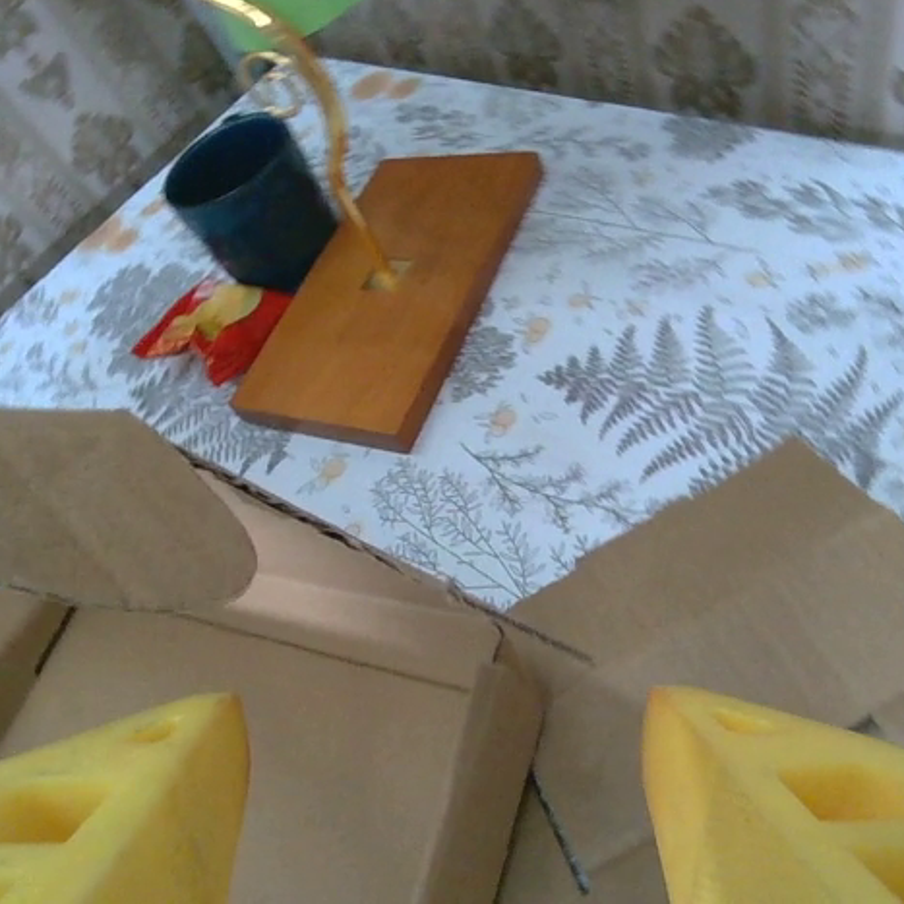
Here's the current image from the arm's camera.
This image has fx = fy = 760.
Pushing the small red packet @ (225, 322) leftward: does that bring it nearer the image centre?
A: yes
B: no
B
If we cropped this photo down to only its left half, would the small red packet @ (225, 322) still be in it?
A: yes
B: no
A
